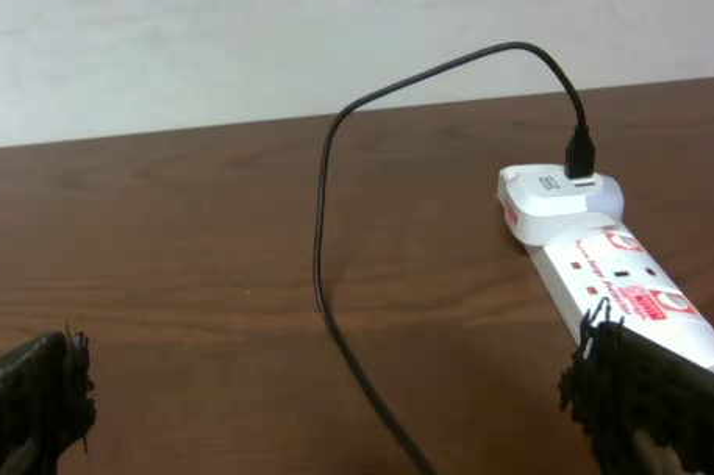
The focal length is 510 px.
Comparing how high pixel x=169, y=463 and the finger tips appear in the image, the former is lower.
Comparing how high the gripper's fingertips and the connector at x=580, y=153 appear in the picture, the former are lower.
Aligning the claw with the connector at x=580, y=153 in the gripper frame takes 0.17 meters to the right and 0.04 meters down.
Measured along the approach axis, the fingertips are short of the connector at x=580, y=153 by 0.24 meters.
